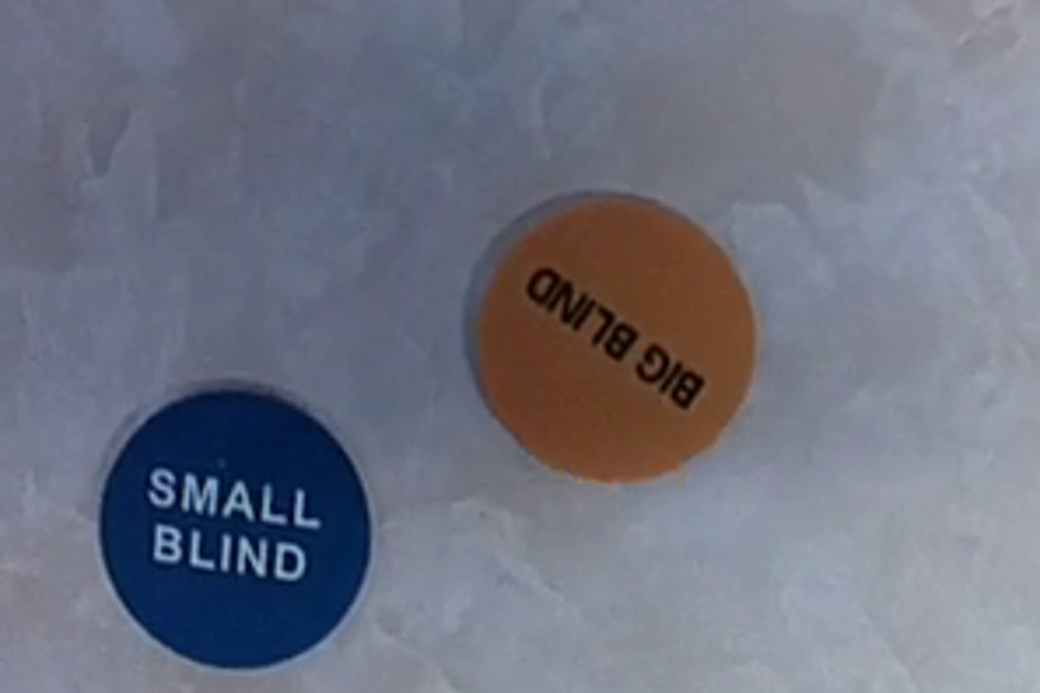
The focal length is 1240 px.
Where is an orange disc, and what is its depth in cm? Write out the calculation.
Location: (618, 309)
Edge pixels: (614, 197), (614, 481)
Size in pixels = 481 - 197 = 284 px
Physical size ≈ 5.0 cm
Distance from the camera = focal length · physical size / size in pixels = 1240 · 5.0 / 284 = 21.8 cm
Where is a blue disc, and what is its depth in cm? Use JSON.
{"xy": [236, 519], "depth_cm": 19.9}
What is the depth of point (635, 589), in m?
0.208
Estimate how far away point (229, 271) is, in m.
0.210
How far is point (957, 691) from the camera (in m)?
0.210
